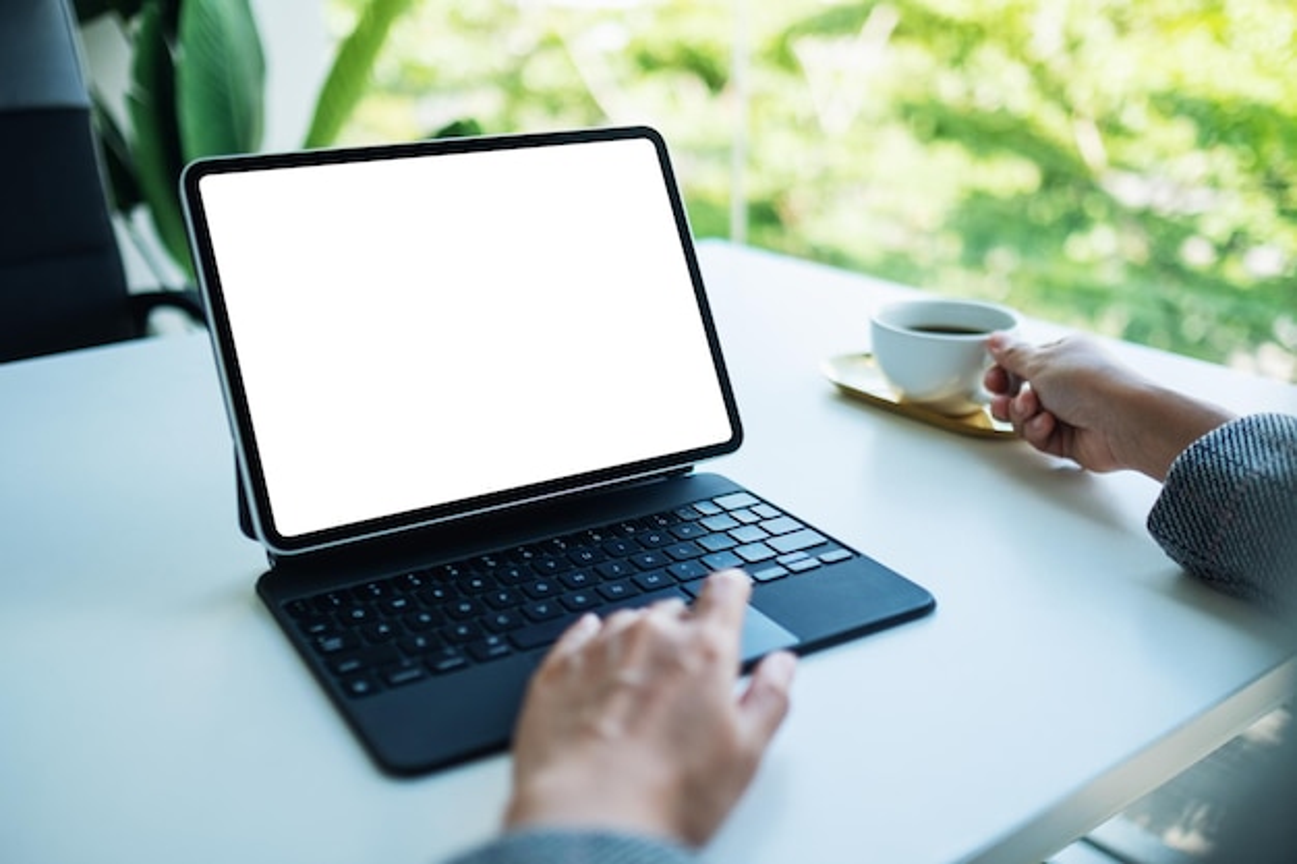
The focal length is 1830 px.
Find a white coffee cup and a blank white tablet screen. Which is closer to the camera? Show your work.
White coffee cup: at (937, 351), depth ≈ 104.3 cm
Blank white tablet screen: at (460, 326), depth ≈ 89.7 cm
Compare the depths: 89.7 < 104.3
Closer to the camera: blank white tablet screen
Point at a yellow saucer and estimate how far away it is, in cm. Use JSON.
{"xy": [887, 398], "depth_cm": 107.8}
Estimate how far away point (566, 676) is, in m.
0.728
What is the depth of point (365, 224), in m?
0.881
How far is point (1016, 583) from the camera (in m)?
0.866
